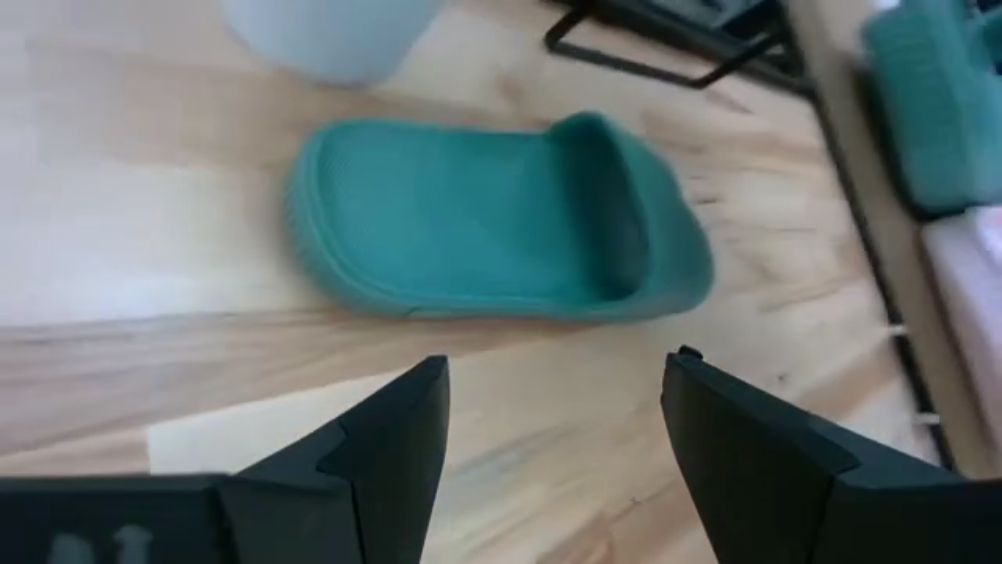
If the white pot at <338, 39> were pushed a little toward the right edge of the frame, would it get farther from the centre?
No.
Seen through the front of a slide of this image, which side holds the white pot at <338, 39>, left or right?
Left.
